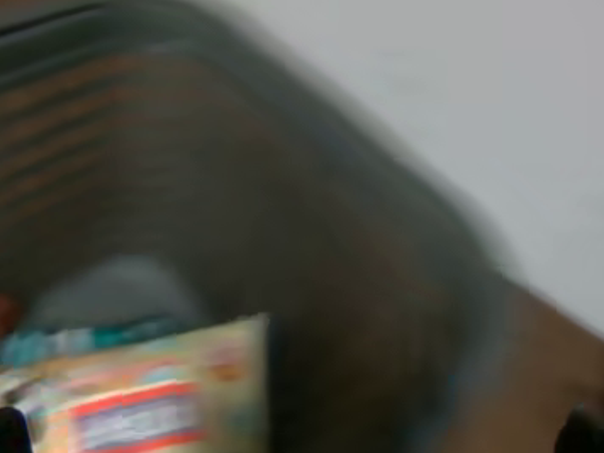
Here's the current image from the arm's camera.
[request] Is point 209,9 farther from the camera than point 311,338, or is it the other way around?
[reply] point 311,338
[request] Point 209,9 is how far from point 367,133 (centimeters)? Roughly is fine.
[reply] 12
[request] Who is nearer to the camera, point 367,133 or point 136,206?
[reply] point 367,133
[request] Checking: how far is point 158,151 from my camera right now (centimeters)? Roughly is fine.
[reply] 40
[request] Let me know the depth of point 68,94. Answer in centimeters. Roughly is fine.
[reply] 35
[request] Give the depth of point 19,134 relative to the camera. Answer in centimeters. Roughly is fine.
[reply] 34
